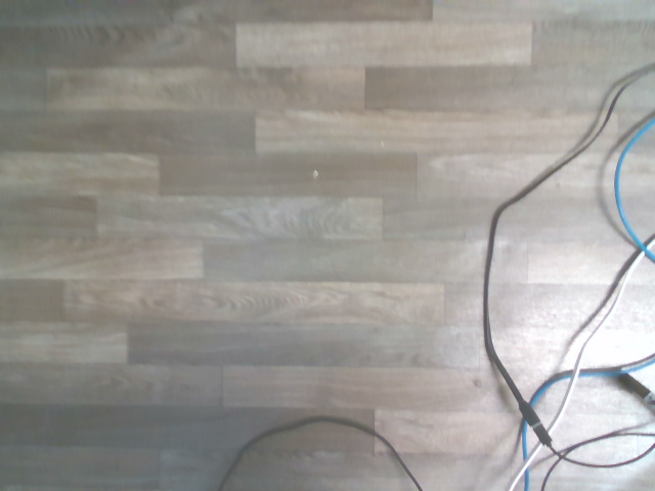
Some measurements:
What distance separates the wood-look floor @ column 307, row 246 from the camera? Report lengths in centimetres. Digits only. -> 96.1
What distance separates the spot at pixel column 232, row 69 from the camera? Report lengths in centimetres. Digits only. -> 95.2
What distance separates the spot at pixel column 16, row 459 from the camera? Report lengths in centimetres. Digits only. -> 100.3
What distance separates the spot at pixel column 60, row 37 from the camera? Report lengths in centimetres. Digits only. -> 96.3
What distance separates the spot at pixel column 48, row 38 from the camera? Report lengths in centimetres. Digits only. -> 96.4
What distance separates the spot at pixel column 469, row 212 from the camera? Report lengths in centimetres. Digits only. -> 94.7
